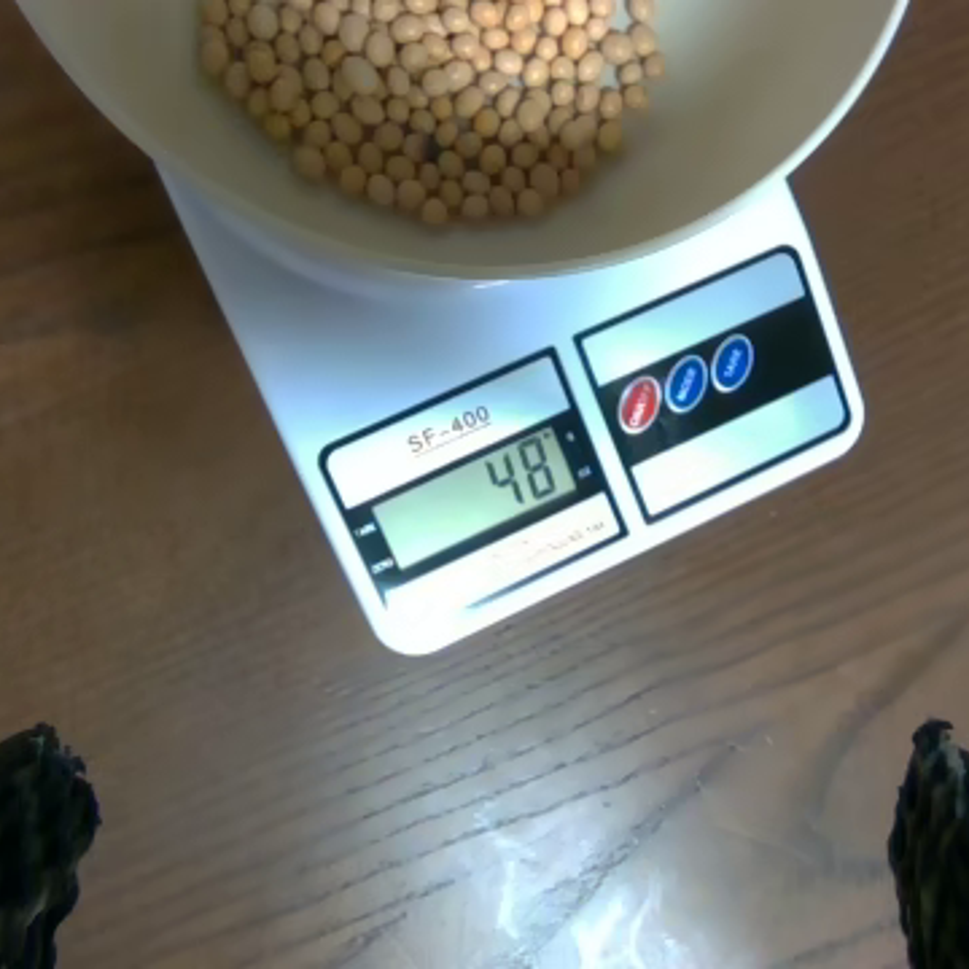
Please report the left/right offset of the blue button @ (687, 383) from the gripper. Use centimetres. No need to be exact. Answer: Estimate: 5cm to the right.
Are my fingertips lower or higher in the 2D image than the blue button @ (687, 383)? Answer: In the 2D image, the fingertips appear lower than the blue button @ (687, 383).
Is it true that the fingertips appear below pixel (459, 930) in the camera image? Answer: No.
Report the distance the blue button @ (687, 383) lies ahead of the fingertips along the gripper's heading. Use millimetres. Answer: 156mm forward.
